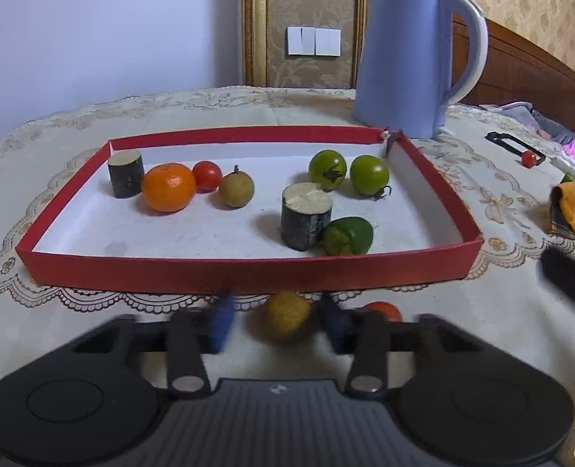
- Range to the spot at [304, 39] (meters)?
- Depth: 0.768 m.
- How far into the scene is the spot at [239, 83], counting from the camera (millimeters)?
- Maybe 858 mm.
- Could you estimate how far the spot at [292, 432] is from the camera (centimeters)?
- It's roughly 4.8 cm from the lens.
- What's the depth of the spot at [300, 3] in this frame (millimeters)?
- Somewhere near 699 mm.
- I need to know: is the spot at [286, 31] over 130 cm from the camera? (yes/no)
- No.
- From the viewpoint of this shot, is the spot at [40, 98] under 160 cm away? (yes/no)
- Yes.
